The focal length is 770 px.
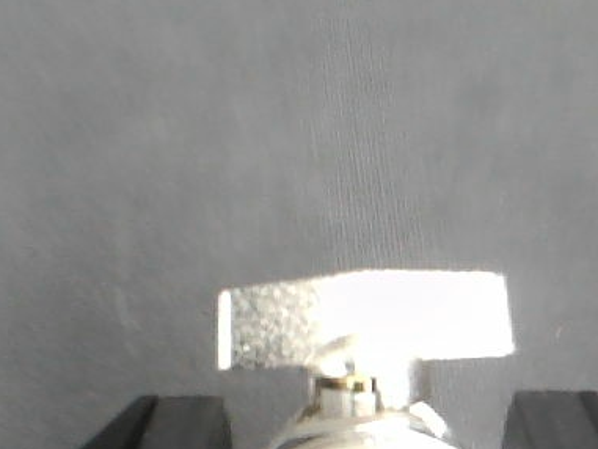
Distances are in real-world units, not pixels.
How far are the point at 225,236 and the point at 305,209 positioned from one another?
3.7cm

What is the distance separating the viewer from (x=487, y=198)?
34.3cm

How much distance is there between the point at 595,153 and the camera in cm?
34.8

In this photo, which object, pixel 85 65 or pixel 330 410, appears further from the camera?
pixel 85 65

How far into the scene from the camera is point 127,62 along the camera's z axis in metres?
0.395

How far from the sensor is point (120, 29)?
1.328ft

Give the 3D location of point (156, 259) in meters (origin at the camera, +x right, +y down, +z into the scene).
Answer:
(-0.062, 0.015, 0.343)

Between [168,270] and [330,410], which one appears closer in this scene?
[330,410]

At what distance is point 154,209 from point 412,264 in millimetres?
119

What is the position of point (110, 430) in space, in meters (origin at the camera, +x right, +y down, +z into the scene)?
(-0.025, 0.028, 0.106)

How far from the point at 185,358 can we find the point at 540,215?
0.164 m

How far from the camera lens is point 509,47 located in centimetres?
37.9

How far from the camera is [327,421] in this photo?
10.8 centimetres

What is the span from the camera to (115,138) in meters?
0.374

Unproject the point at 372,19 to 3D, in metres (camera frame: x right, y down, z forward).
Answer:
(0.038, -0.105, 0.394)

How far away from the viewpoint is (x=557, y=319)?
0.315 m

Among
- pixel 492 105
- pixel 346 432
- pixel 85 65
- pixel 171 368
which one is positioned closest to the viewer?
pixel 346 432

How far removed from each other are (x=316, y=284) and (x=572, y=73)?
0.292 m

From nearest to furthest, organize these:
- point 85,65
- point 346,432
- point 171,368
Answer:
1. point 346,432
2. point 171,368
3. point 85,65

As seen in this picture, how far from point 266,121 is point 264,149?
0.053 feet

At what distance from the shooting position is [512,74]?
372mm

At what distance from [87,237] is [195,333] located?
2.70 inches
